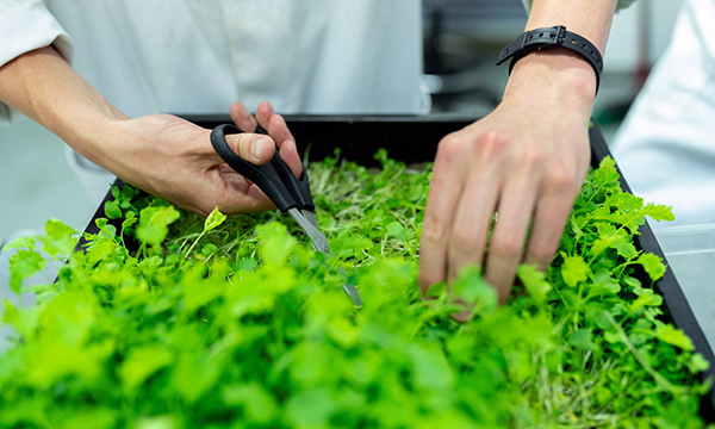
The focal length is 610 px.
**The scissors — depth in millimeters? Number only.**
460

**Let me know the length of the scissor blade near (322, 247). In millimeters, please. Number only.**
89

**Estimate the camera's range to the scissor blade near (322, 247). In millimeters, please. Number only.**
457

**What size is the wristwatch along its longest edge in millimeters? Number only.**
71

**From this vantage point, how far off is the wristwatch in millimeters? Number only.**
441

